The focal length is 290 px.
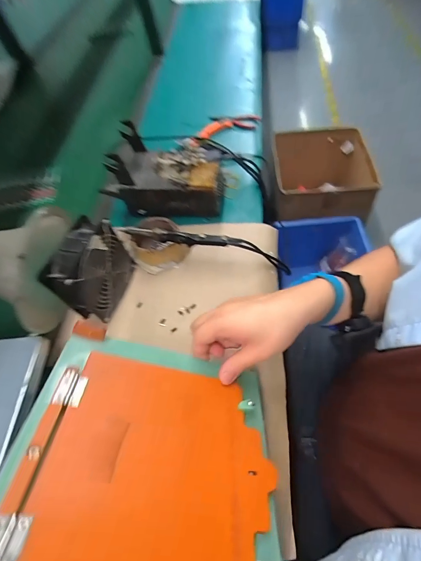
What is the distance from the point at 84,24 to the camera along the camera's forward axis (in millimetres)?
1173

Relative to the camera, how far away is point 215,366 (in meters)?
0.352

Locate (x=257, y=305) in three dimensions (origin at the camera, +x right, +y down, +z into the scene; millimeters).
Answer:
(56, 30, 324)

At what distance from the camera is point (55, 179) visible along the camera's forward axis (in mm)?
735

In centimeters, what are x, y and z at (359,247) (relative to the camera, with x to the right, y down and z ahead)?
(61.1, -12.8, 111.8)

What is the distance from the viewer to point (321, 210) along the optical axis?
1.187 metres

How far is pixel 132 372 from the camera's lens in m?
0.301

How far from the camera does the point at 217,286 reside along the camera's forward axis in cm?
50.3

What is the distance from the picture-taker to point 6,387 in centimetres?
45.1

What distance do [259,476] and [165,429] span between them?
3.97 inches

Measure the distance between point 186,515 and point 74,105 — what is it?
1.417 metres

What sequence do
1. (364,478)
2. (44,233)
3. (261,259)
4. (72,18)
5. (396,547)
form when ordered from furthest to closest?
(72,18), (261,259), (44,233), (364,478), (396,547)

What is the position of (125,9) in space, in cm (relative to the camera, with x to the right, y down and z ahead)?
(-24.8, -84.2, 105.4)

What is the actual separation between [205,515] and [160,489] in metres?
0.041

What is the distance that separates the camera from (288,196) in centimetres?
115.0

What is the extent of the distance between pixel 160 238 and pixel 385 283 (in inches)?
14.07

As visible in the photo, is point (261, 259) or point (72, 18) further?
point (72, 18)

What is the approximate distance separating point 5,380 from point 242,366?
34.6cm

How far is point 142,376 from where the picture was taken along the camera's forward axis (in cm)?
30.1

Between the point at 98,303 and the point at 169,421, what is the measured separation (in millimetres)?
251

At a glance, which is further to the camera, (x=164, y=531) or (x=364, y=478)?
(x=364, y=478)

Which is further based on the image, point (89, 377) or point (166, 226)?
point (166, 226)

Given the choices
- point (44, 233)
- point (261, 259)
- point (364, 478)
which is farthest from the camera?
point (261, 259)
